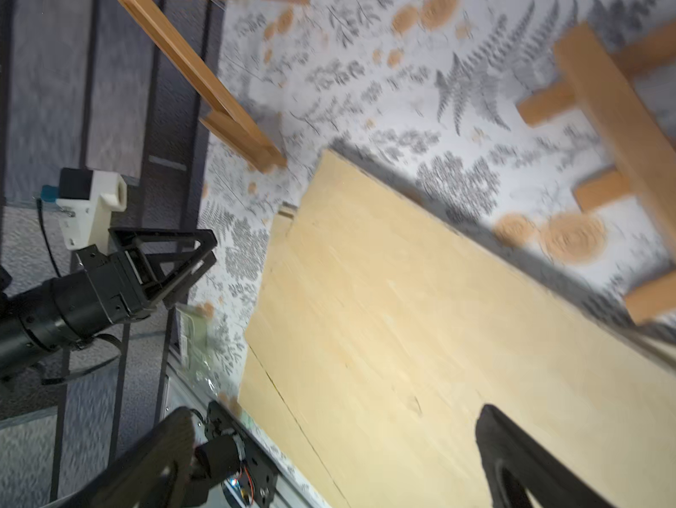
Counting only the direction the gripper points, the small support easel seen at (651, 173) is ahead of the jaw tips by 111 millimetres.
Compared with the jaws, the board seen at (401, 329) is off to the right.
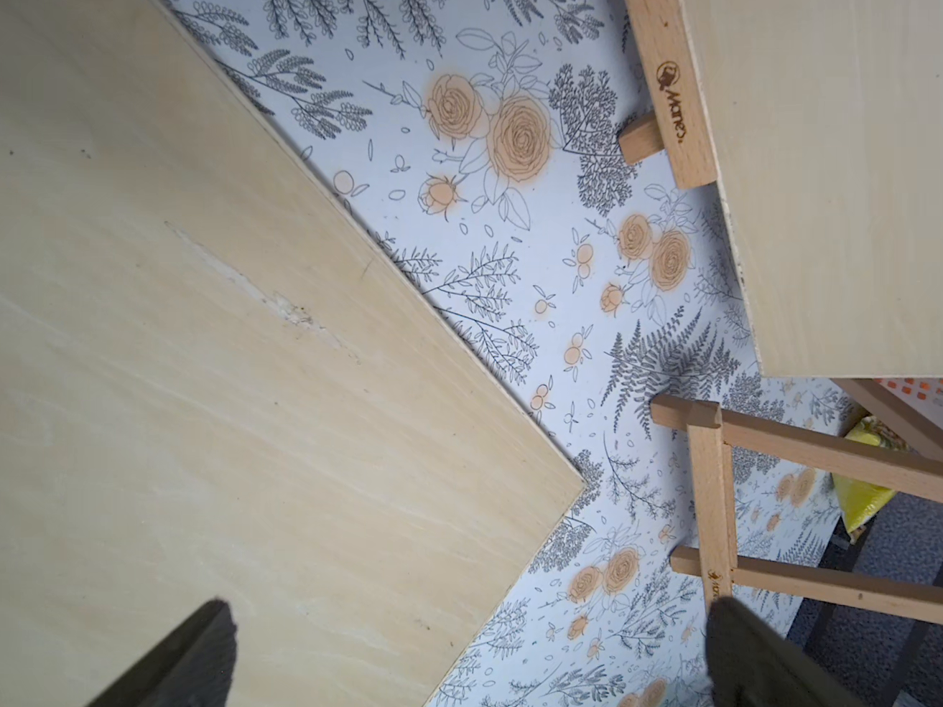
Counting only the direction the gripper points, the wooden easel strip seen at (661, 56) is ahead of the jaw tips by 194 millimetres.
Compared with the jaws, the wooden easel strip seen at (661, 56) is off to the right.
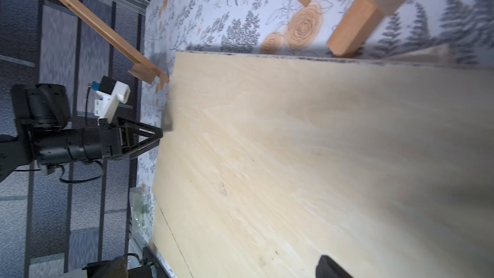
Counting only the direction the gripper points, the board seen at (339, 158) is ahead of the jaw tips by 69 millimetres.
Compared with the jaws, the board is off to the right.
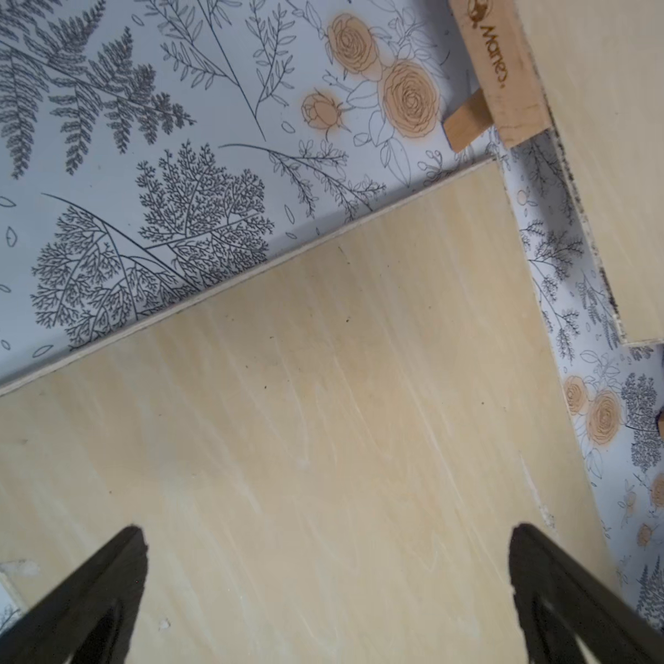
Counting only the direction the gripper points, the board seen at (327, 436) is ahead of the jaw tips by 88 millimetres.
